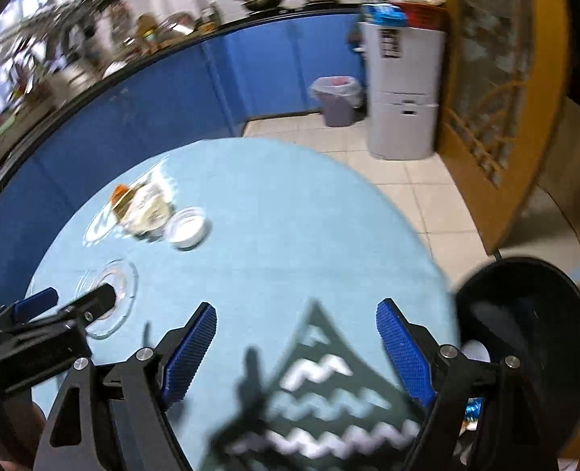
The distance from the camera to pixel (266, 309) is 15.7 cm.
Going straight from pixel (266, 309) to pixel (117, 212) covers 21.9 cm.
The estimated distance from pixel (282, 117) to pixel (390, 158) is 93.1 cm.
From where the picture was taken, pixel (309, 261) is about 17.5 cm away.
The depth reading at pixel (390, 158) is 116.3 cm.
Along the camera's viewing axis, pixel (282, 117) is 170.6 cm out.
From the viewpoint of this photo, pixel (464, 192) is 89.0 cm away.
